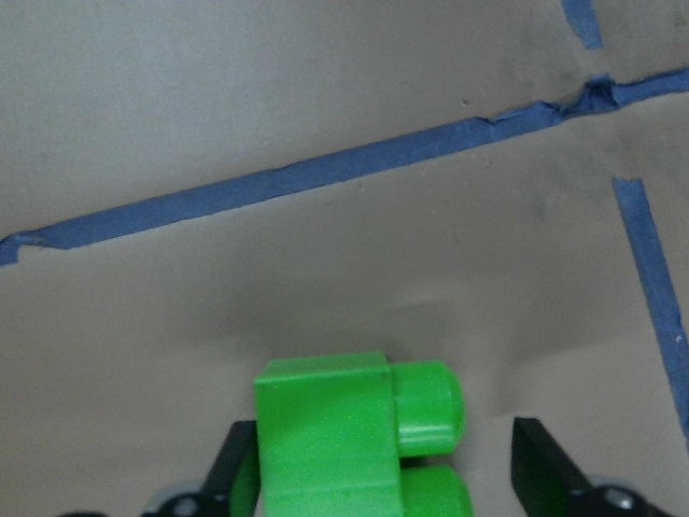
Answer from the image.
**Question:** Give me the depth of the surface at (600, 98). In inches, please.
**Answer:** I'd estimate 6.8 inches.

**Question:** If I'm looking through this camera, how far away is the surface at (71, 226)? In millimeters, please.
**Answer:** Maybe 172 millimeters.

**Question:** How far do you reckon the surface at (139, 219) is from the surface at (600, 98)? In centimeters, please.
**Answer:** Close to 16.4 centimeters.

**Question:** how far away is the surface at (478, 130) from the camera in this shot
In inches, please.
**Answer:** 6.8 inches or so.

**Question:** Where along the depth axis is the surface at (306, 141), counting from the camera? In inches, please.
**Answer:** 6.8 inches from the camera.

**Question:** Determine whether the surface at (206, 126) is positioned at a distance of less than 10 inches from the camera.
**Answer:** Yes.

